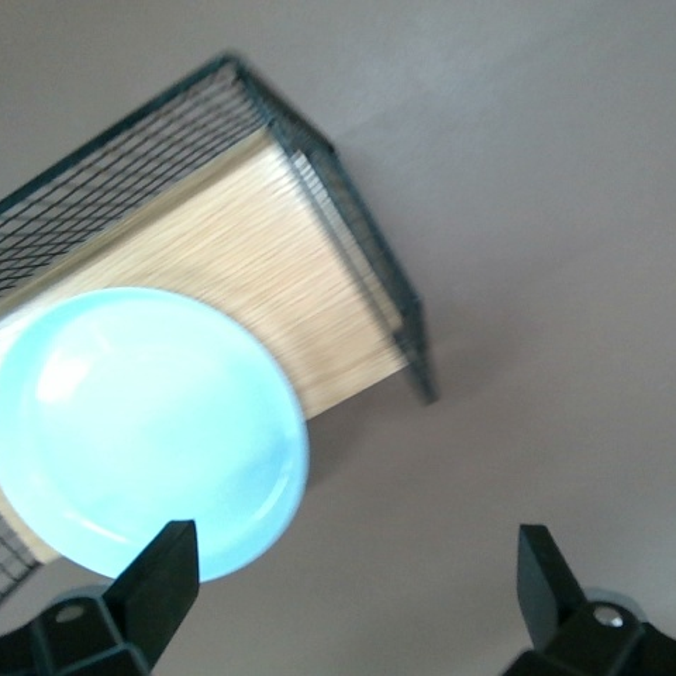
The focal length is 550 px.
gap between jaw tips and the pale blue plate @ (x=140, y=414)? Answer in centimetres.
Around 20.8 centimeters.
